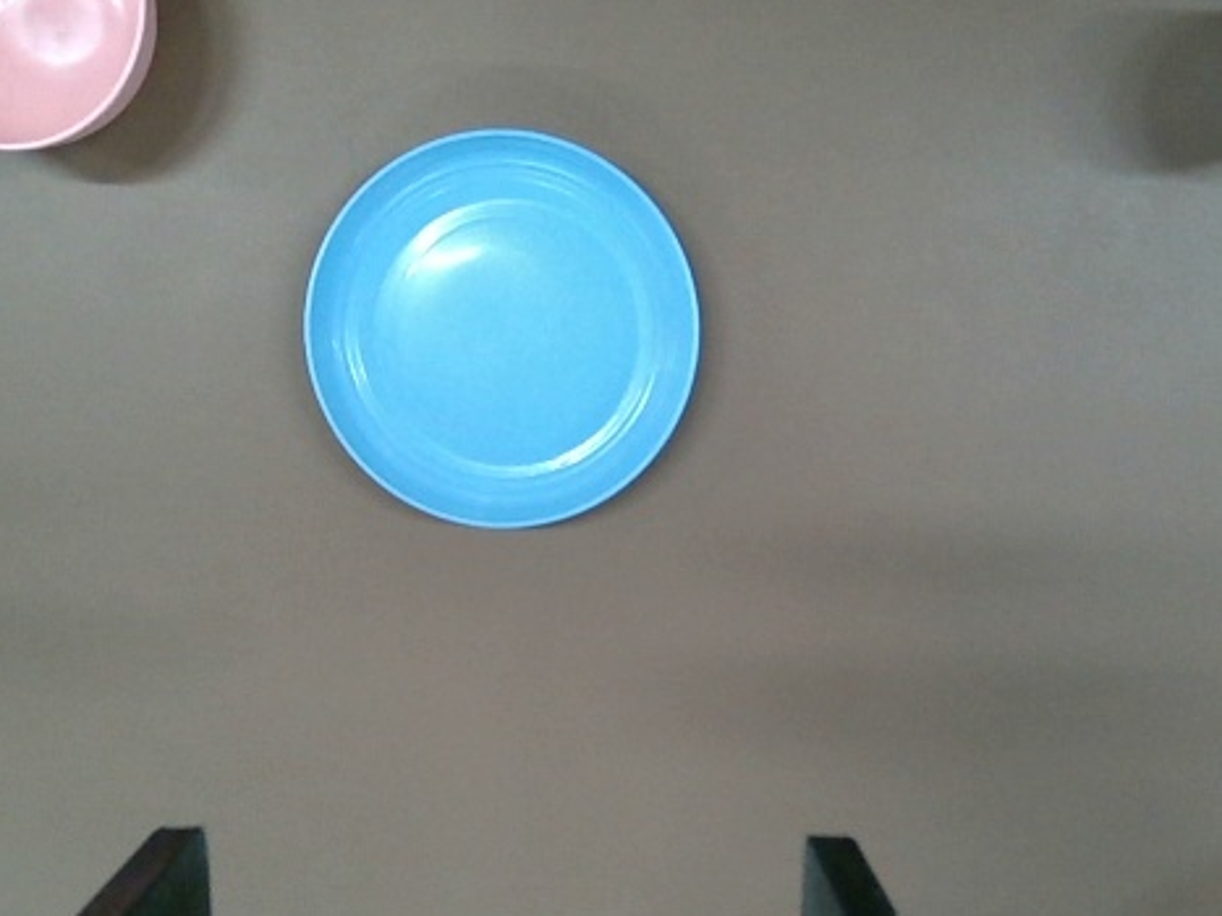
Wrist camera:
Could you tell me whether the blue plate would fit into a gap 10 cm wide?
No
